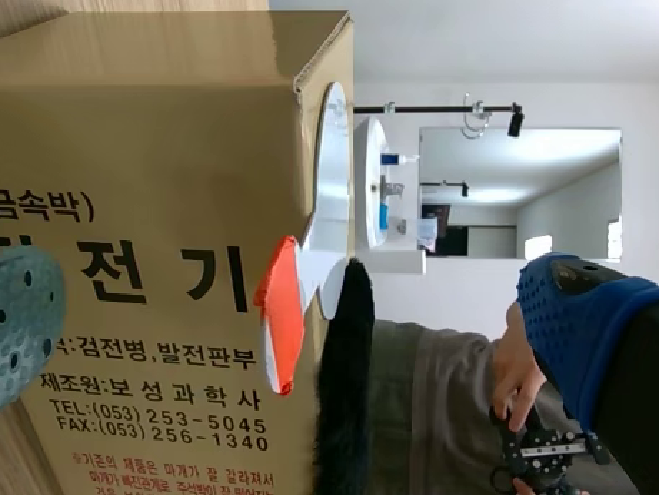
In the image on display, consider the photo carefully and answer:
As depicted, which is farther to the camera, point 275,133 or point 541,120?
point 541,120

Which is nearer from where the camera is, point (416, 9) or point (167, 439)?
point (167, 439)

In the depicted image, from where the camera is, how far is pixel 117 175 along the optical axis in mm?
131

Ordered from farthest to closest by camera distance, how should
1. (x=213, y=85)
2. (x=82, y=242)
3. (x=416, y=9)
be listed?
(x=416, y=9) → (x=82, y=242) → (x=213, y=85)

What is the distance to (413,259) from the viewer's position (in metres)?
2.214

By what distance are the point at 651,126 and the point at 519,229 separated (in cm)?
72.2

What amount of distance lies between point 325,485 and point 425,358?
920mm

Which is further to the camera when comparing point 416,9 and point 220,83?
point 416,9

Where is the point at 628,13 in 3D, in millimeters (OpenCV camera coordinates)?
(959, -751, 1760)

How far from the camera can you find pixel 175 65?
0.436 ft

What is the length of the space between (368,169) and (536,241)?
1004 mm

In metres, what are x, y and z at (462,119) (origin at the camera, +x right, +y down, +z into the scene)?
(0.570, -0.548, 2.387)

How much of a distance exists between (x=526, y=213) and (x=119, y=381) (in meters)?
2.725

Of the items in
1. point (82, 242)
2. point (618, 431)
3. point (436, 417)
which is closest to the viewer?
point (618, 431)

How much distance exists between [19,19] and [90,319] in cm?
10.9

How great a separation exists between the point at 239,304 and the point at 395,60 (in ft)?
7.271

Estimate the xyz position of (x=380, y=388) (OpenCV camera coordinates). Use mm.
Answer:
(99, 270, 1069)

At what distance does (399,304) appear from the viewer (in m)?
2.415

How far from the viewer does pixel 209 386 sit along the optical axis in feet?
0.530

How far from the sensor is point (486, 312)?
2.365 m

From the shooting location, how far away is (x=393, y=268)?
224.6cm

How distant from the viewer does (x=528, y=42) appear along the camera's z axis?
199.3 centimetres

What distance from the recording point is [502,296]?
2.358m
